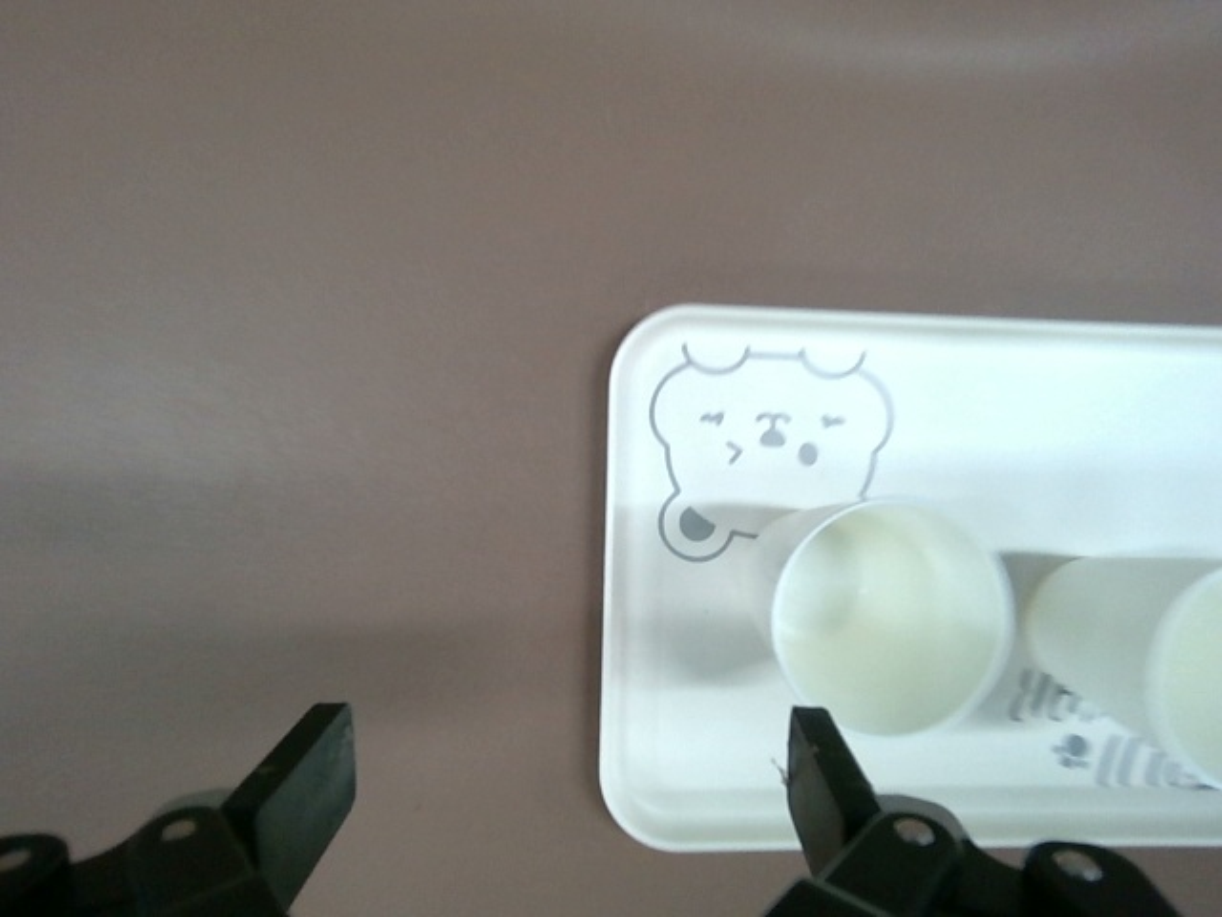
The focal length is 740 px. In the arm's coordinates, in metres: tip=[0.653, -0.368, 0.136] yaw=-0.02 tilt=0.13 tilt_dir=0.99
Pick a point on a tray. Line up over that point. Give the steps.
Tray: at (1066, 438)
Spot straight below the gripper: (569, 624)
Gap right in the image ≈ 0.217 m
Gap up in the image ≈ 0.074 m
Image right, in the arm's axes = (cos(yaw), sin(yaw)) = (cos(-0.02), sin(-0.02)) = (1.000, -0.020)
Image up, in the arm's axes = (-sin(yaw), cos(yaw)) = (0.020, 1.000)
Move = gap right × image right + gap up × image up = 0.217 × (1.000, -0.020) + 0.074 × (0.020, 1.000) = (0.218, 0.070) m
New position = tip + move = (0.653, -0.368) + (0.218, 0.070) = (0.871, -0.298) m
Distance to move = √(0.218² + 0.070²) = 0.229 m
Lined up already (within 0.02 m)? 0.229 ≥ 0.02, so no
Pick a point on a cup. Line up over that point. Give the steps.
Cup: at (884, 606)
Spot straight below the gripper: (569, 624)
Gap right in the image ≈ 0.134 m
Gap up in the image ≈ 0.004 m
Image right, in the arm's axes = (cos(yaw), sin(yaw)) = (cos(-0.02), sin(-0.02)) = (1.000, -0.020)
Image up, in the arm's axes = (-sin(yaw), cos(yaw)) = (0.020, 1.000)
Move = gap right × image right + gap up × image up = 0.134 × (1.000, -0.020) + 0.004 × (0.020, 1.000) = (0.134, 0.001) m
New position = tip + move = (0.653, -0.368) + (0.134, 0.001) = (0.787, -0.367) m
Distance to move = √(0.134² + 0.001²) = 0.134 m
Lined up already (within 0.02 m)? 0.134 ≥ 0.02, so no
